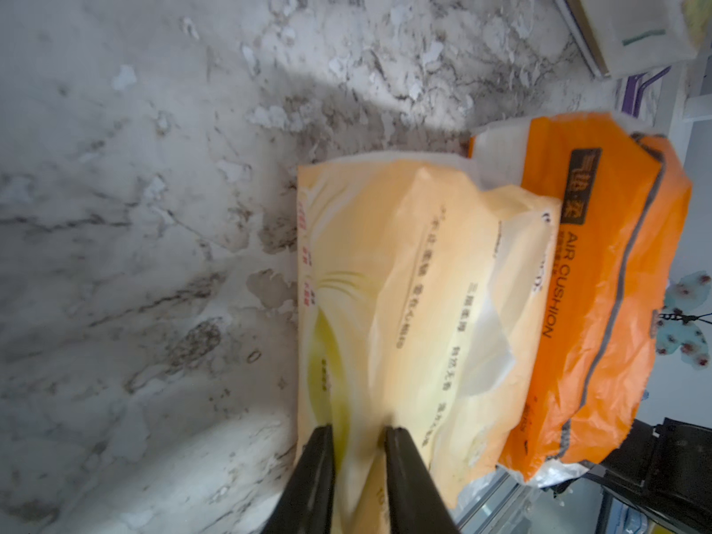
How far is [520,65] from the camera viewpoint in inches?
6.86

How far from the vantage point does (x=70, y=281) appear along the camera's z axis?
7.3 cm

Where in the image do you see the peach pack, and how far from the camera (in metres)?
(413, 299), 0.071 metres

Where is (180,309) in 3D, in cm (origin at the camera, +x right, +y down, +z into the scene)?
(-5.1, 1.2, 8.8)

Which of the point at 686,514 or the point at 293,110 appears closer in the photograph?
the point at 293,110

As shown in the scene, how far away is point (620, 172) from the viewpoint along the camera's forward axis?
102 millimetres

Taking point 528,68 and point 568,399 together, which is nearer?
point 568,399

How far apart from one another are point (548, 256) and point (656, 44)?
0.624 ft

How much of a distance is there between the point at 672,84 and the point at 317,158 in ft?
1.616

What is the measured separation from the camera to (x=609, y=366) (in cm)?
11.6

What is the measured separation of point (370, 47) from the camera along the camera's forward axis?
4.42 inches

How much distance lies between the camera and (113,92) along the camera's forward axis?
0.237 feet

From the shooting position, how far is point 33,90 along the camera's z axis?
0.212 feet

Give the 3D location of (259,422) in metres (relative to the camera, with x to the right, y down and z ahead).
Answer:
(-0.035, 0.053, 0.109)

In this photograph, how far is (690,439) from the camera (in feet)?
0.932

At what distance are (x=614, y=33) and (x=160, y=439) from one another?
0.300 m

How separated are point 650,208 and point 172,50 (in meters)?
0.154

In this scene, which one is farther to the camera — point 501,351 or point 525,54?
point 525,54
